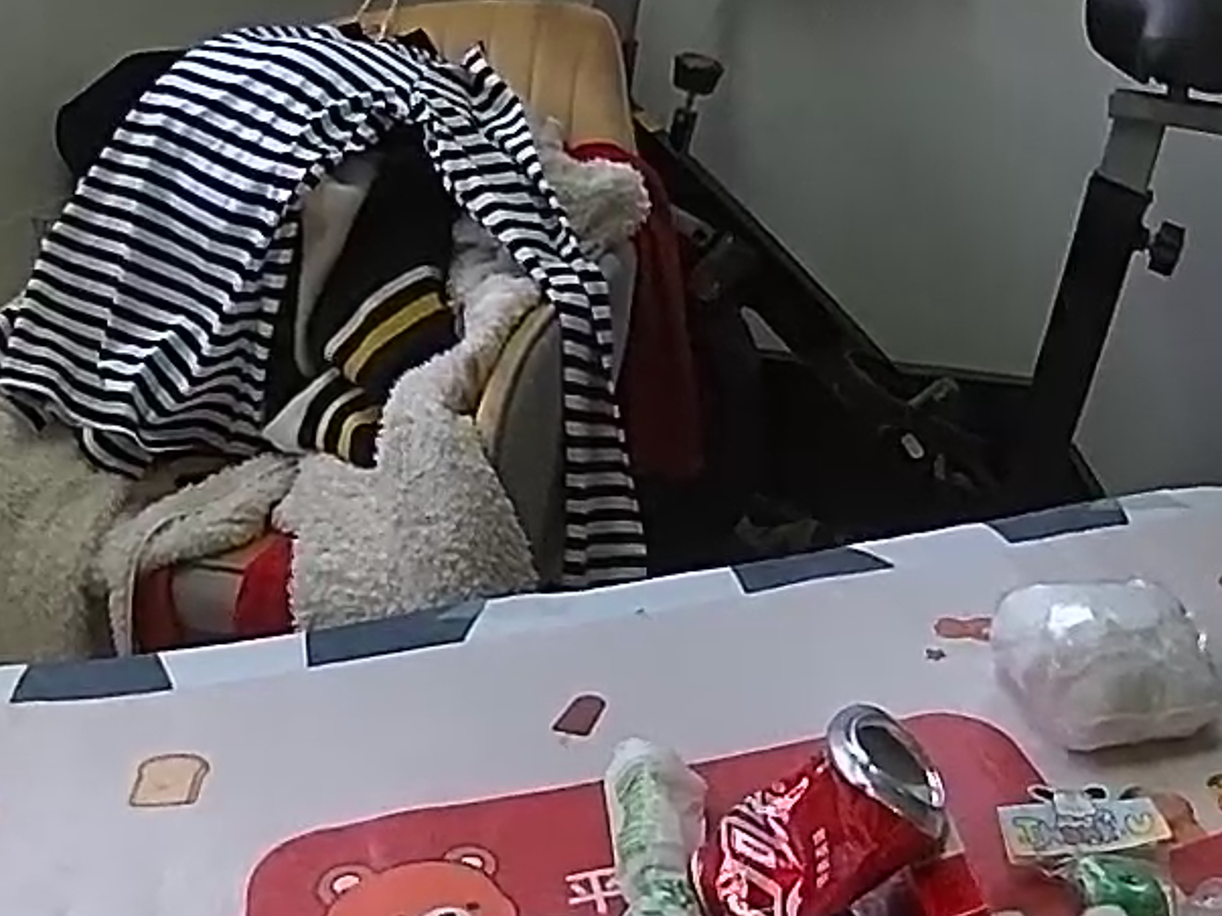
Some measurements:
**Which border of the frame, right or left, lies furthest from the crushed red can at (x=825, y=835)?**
left

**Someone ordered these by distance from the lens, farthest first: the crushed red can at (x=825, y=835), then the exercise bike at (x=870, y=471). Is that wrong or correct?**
wrong

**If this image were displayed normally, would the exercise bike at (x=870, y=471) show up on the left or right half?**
right

